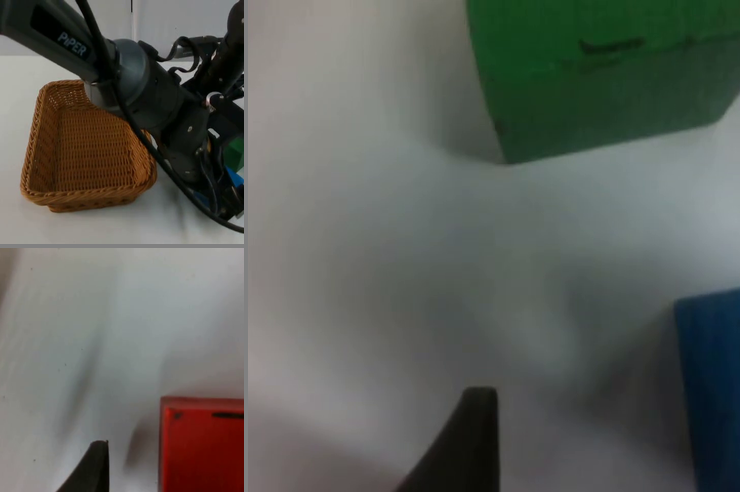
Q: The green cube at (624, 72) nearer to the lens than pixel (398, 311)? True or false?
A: true
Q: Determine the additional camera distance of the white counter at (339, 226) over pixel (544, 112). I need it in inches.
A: approx. 1.2 inches
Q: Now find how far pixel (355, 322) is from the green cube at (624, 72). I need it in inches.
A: approx. 3.2 inches
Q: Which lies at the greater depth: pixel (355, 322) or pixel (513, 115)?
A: pixel (355, 322)
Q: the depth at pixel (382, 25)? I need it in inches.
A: approx. 6.1 inches
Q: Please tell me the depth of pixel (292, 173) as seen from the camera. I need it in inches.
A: approx. 6.0 inches
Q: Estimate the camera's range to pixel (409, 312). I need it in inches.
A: approx. 5.6 inches
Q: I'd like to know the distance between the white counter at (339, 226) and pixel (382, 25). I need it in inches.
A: approx. 2.0 inches
